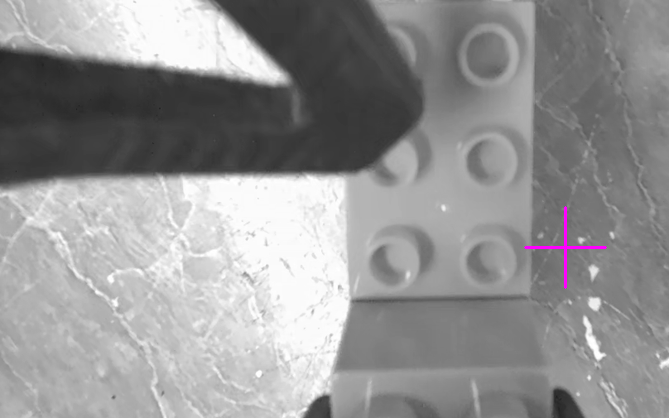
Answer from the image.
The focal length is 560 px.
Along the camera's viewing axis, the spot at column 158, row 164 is 68 millimeters out.
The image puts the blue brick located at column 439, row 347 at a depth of 87 millimeters.
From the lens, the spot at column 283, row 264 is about 167 millimeters away.
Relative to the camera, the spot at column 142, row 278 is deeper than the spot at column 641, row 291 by 25 millimeters.
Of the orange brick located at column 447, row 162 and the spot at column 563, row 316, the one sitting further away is the spot at column 563, row 316.
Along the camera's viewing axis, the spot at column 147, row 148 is 65 millimeters out.
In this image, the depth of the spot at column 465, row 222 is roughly 93 millimeters.
